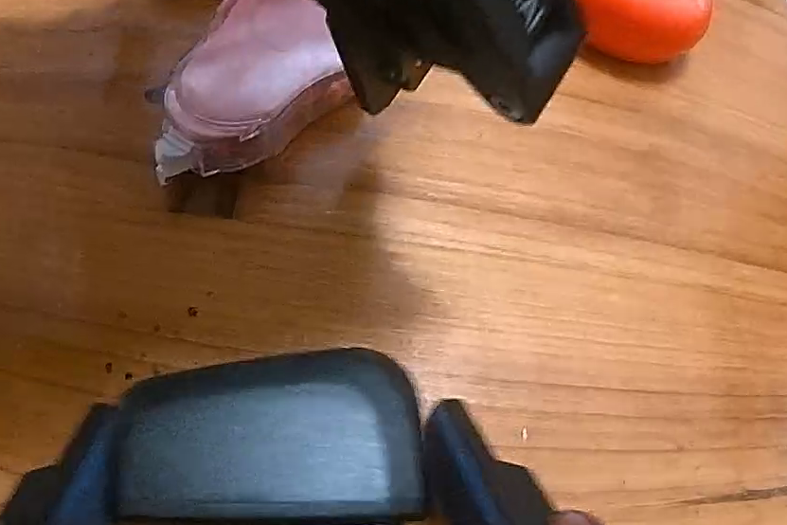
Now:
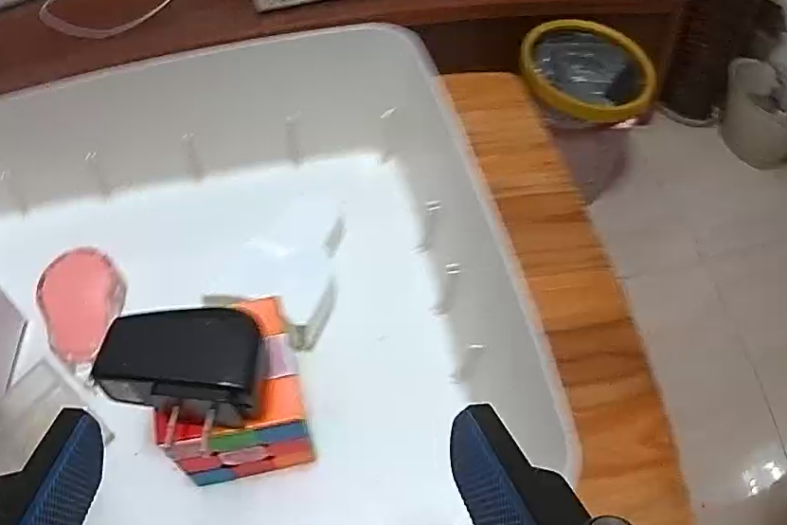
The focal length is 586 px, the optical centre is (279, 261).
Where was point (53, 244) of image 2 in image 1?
out of view
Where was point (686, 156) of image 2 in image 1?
hidden
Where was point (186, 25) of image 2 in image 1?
out of view
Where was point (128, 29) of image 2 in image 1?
out of view
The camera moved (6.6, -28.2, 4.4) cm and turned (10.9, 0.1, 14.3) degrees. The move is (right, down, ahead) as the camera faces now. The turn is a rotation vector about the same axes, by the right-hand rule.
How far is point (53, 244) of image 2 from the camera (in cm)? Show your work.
Match in image 1: out of view, so can't triangulate
Depth by eye: about 33.2 cm
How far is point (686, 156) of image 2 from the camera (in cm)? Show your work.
Match in image 1: hidden, so can't triangulate
Depth by eye: about 112.2 cm
